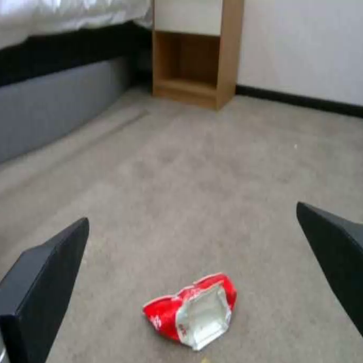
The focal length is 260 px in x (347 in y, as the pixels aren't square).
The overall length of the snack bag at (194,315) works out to 15 cm.
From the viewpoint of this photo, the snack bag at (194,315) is 44 cm away.
